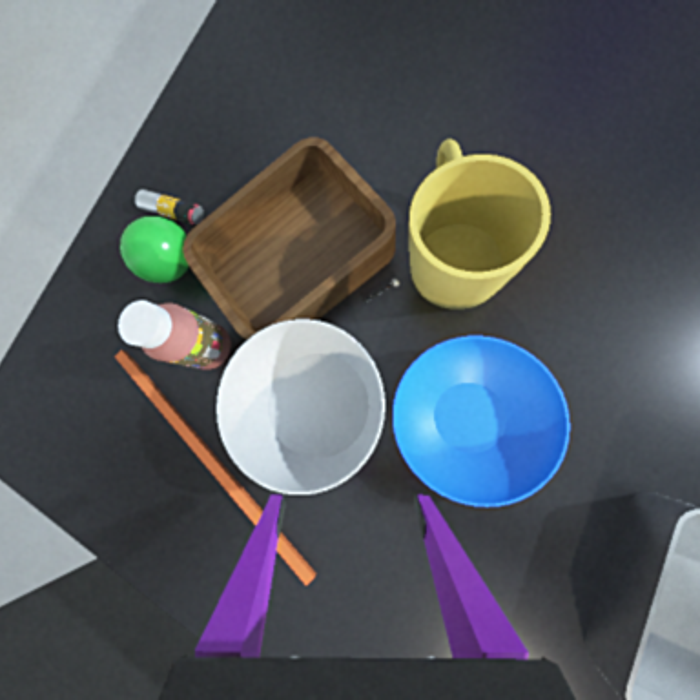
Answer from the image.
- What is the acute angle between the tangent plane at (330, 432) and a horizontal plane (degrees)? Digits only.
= 0
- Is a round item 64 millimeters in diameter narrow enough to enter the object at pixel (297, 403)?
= Yes
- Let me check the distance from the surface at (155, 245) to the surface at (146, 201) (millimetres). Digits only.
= 82
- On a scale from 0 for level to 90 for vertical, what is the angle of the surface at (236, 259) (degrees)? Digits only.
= 0
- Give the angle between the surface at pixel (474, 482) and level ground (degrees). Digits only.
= 41
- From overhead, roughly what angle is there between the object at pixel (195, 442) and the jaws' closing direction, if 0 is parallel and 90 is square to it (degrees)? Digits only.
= 44
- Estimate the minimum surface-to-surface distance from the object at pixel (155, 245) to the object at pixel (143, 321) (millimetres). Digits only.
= 41
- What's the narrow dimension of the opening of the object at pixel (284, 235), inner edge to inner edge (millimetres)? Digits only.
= 104
